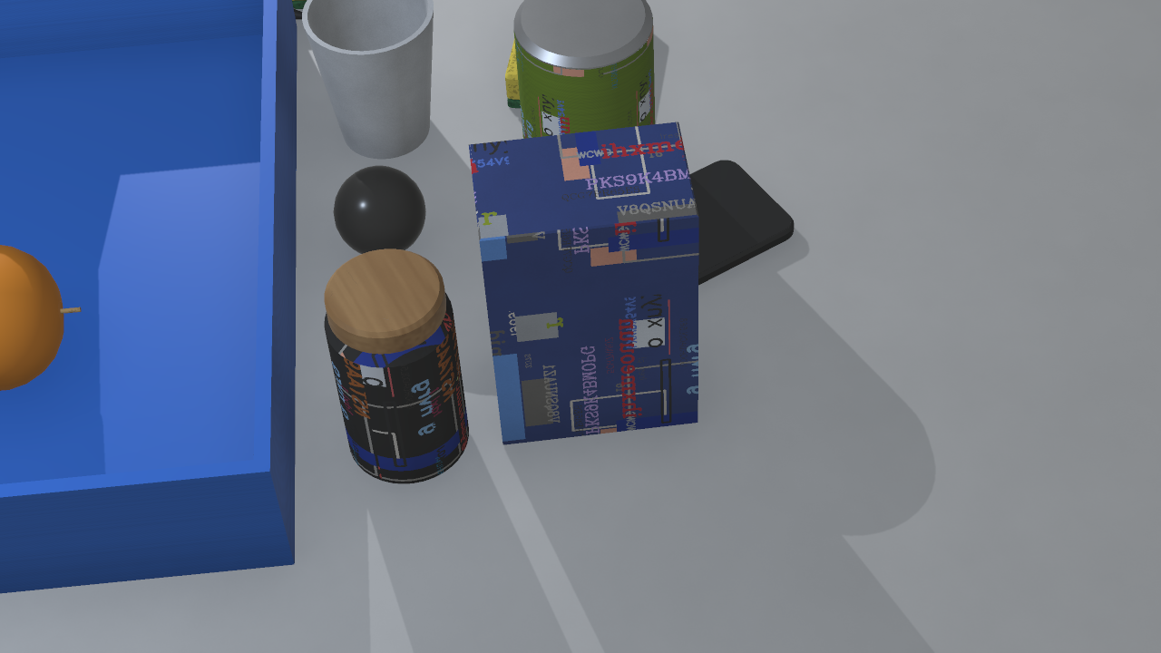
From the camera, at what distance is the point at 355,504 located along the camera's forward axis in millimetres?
995

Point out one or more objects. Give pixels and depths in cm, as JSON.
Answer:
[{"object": "jar", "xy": [396, 365], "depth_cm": 92.8}, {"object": "ball", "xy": [379, 209], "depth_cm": 106.8}]

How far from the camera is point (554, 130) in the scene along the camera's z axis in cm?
108.1

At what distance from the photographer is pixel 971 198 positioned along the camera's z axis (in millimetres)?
1116

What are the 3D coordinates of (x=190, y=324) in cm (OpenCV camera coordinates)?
(-20.8, -0.1, 107.5)

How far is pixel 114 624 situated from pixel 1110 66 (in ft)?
2.131

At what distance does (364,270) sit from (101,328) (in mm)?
207

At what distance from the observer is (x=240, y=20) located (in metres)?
1.219

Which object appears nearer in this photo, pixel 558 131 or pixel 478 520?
pixel 478 520

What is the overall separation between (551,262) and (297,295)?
0.221 metres

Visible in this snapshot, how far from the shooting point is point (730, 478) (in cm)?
99.6

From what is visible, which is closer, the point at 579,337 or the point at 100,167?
the point at 579,337

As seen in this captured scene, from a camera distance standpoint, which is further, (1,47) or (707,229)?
(1,47)

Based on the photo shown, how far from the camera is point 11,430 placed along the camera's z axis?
3.385 ft

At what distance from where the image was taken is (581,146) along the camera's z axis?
939mm

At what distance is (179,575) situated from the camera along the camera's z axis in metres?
0.971

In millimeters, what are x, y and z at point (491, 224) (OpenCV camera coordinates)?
(-40, -46, 908)

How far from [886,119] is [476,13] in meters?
0.263
